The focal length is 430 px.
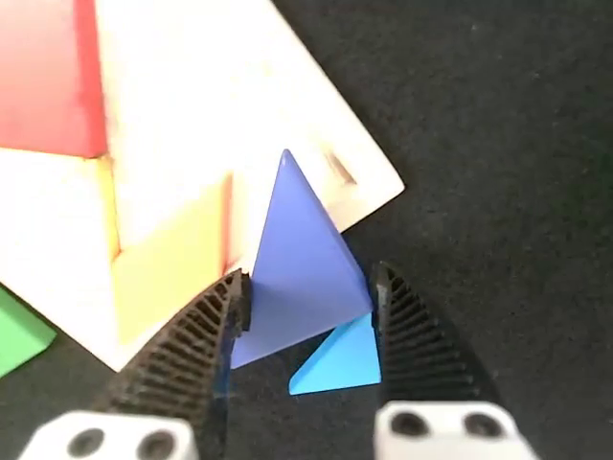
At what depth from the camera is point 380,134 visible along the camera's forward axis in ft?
0.429

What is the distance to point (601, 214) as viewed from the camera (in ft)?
0.474

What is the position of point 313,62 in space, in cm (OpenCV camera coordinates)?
(0.3, -4.4, 11.8)

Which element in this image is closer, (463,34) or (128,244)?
(463,34)

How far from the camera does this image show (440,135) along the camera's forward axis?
0.131 meters

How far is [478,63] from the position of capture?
123 millimetres

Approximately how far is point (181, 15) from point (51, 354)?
0.437 feet

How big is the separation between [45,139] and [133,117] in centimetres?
2.5

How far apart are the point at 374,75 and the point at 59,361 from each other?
0.510 feet

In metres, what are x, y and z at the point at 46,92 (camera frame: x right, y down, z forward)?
(-0.070, -0.036, 0.119)

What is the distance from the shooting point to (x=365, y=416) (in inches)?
7.20

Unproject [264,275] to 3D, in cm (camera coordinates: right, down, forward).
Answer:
(-1.0, 1.5, 12.6)

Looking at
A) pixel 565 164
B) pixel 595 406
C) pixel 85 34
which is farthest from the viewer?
pixel 595 406

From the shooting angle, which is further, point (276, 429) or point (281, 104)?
point (276, 429)

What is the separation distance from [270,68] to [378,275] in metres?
0.064

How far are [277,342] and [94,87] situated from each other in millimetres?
90

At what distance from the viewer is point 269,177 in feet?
0.442

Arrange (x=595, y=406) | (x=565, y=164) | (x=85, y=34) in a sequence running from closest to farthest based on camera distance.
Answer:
(x=85, y=34), (x=565, y=164), (x=595, y=406)

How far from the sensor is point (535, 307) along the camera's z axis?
0.525 feet

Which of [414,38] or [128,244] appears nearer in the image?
[414,38]

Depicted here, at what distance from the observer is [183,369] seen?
0.090 m

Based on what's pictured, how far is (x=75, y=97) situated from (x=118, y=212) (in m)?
0.037

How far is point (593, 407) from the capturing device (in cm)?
18.4
